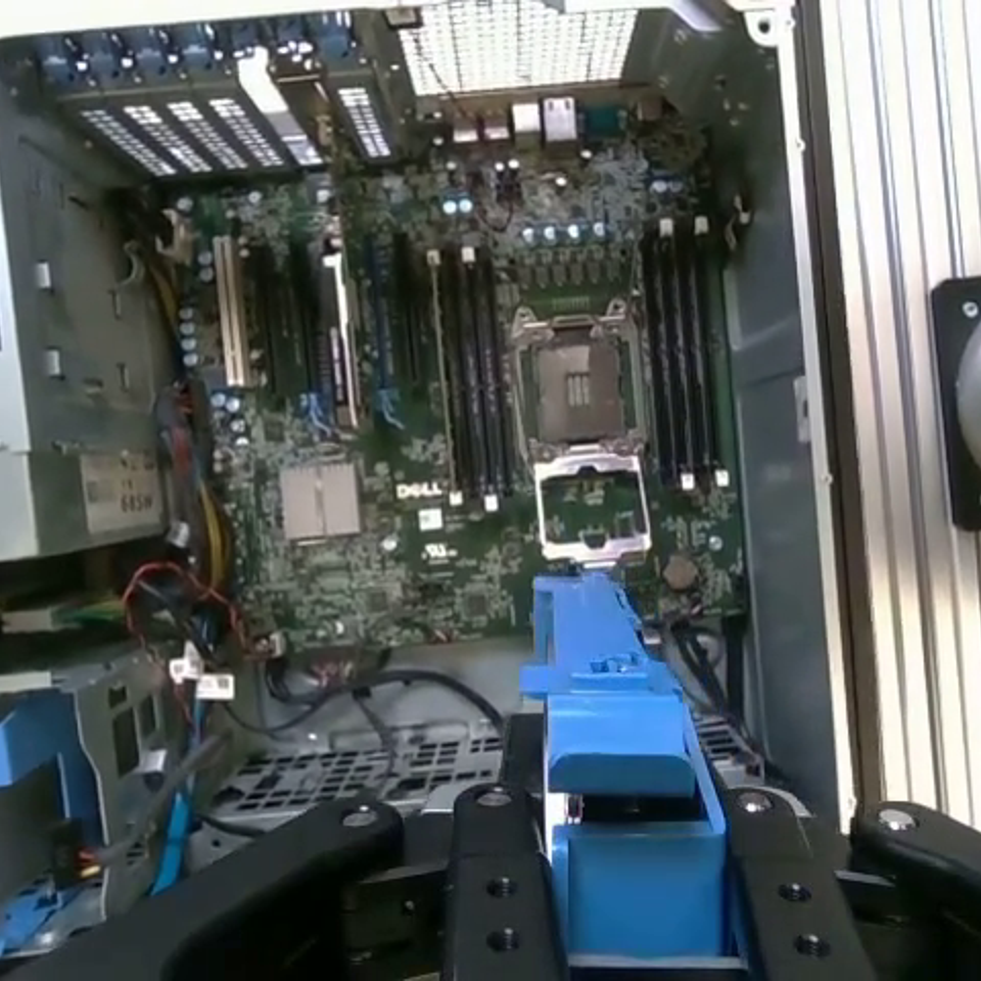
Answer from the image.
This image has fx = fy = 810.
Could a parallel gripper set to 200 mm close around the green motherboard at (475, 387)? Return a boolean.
False
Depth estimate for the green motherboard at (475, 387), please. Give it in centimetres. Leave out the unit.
48.3
